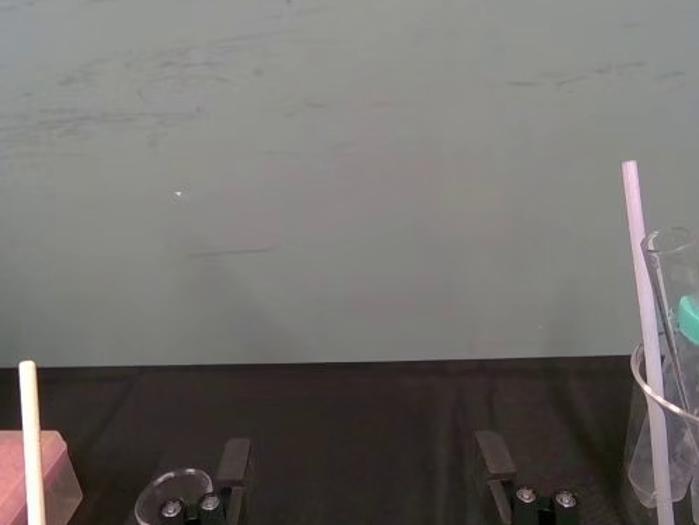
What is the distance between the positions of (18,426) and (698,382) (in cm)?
45.0

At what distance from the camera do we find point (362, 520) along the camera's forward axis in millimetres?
317

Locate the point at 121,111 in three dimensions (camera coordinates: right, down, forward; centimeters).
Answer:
(-27.5, -18.2, 65.3)

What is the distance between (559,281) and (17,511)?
61.2cm

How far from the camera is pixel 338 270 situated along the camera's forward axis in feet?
2.372

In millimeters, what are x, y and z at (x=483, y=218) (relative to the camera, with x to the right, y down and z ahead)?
(161, -53, 672)

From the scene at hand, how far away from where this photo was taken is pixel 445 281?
71.4 centimetres

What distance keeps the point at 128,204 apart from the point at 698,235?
70.2 centimetres

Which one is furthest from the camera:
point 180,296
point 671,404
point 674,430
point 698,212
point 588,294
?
point 180,296

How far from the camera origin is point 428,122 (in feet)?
2.057

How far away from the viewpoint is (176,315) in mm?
782

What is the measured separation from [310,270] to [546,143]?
0.324 m

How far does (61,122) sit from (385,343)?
505mm

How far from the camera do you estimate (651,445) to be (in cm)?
27.7

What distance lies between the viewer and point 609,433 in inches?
14.07

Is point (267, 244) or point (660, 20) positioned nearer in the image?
point (660, 20)

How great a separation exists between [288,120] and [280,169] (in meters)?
0.061

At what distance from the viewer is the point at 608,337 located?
28.75 inches

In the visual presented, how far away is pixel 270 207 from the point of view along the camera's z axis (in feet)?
2.272

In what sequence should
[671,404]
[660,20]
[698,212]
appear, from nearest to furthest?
[671,404] < [660,20] < [698,212]

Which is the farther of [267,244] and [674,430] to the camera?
[267,244]

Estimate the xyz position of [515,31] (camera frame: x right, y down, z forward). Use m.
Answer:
(0.173, -0.241, 0.578)

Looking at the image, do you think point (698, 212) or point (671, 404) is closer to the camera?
point (671, 404)
